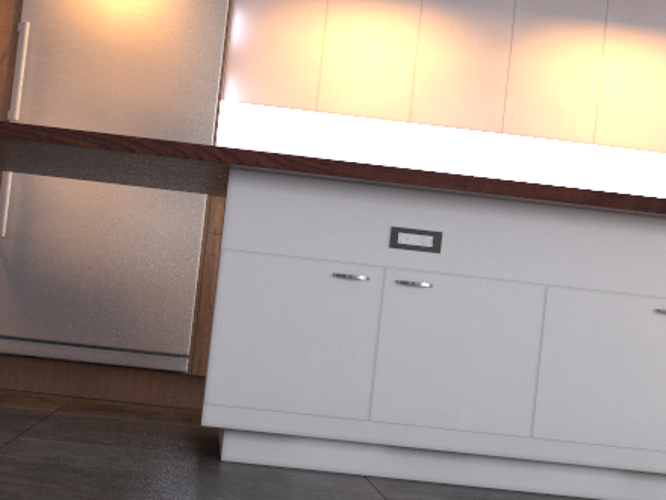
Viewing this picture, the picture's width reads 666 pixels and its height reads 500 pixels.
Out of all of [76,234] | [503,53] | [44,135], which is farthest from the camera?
[503,53]

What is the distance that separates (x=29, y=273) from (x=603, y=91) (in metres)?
3.09

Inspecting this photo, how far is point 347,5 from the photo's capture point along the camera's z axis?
693 centimetres

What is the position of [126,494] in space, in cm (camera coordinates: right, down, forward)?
(-50, 59, 321)

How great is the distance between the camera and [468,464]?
4.26 metres

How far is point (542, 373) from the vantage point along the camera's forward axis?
4.24m

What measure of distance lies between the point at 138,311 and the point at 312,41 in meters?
1.74

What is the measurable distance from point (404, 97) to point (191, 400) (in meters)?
1.93

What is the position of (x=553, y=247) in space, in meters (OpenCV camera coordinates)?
(0.69, -0.01, 4.26)

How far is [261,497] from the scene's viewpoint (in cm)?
342

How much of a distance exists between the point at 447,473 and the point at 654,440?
66 cm

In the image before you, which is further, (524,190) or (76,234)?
(76,234)

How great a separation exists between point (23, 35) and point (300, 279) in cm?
260

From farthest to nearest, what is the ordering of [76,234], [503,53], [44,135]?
[503,53]
[76,234]
[44,135]

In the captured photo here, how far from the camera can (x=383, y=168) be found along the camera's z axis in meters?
4.10

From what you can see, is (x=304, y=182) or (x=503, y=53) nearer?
(x=304, y=182)

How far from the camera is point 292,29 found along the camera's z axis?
22.6ft

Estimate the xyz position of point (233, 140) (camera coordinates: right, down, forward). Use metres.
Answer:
(-0.53, -0.58, 7.08)

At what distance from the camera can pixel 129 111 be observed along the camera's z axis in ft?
20.3

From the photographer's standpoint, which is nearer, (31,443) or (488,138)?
(31,443)

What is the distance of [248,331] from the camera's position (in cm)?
416

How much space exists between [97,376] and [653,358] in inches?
114

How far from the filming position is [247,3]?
6.89 metres
